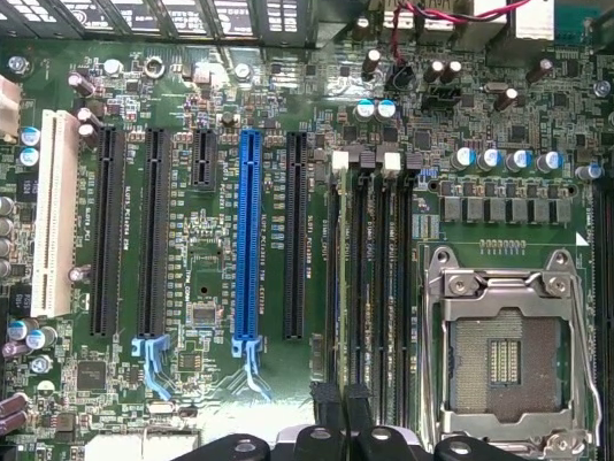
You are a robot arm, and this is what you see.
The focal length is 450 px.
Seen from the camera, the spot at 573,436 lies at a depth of 19.9cm.
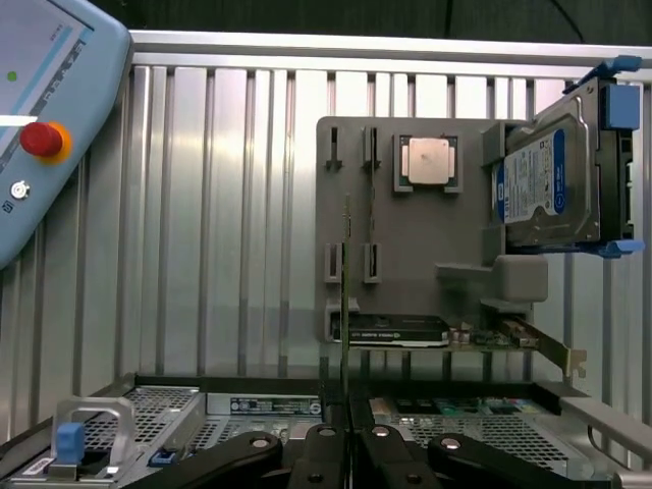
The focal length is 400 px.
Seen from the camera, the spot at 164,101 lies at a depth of 39.2cm.
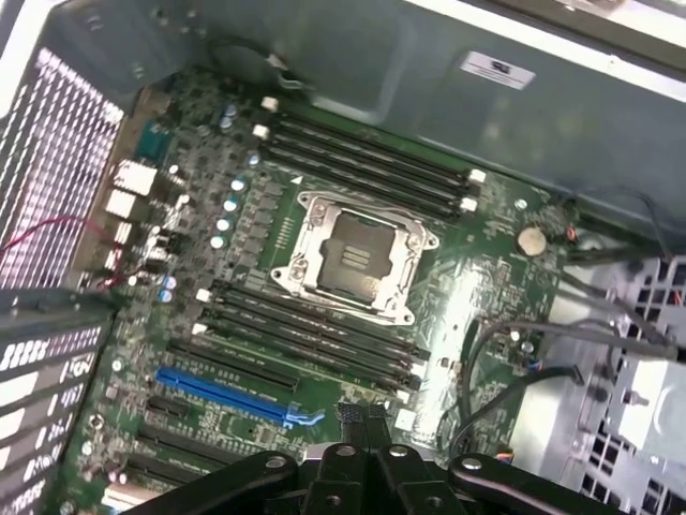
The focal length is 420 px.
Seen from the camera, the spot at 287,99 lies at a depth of 29.9cm.
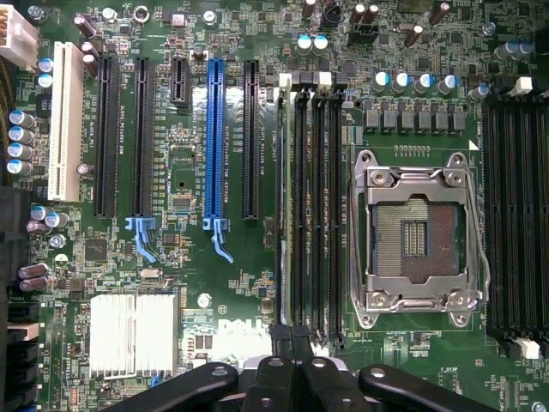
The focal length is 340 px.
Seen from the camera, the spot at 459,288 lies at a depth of 19.5cm.
